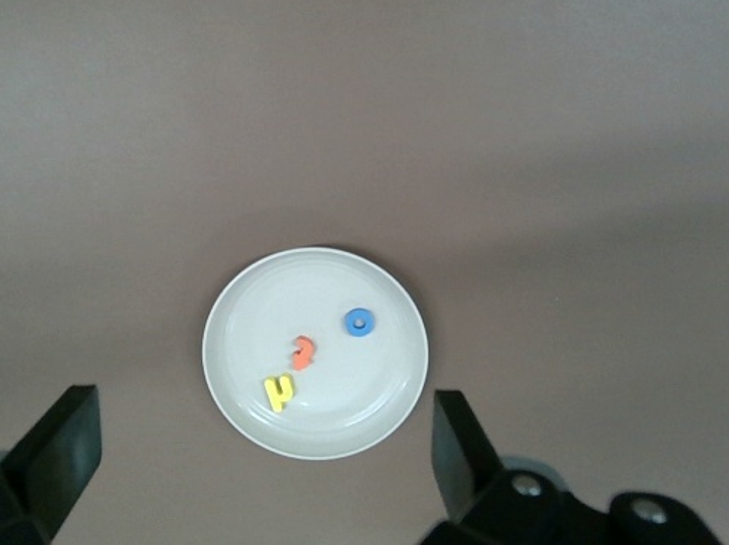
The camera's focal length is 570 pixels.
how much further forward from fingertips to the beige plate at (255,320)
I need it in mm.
343 mm.
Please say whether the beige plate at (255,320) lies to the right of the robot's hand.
No.
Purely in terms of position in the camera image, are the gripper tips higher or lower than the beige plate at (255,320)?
Lower.
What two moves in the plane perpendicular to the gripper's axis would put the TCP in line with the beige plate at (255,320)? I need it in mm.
34 mm to the left; 93 mm down.
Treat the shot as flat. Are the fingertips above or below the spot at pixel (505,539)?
Above.
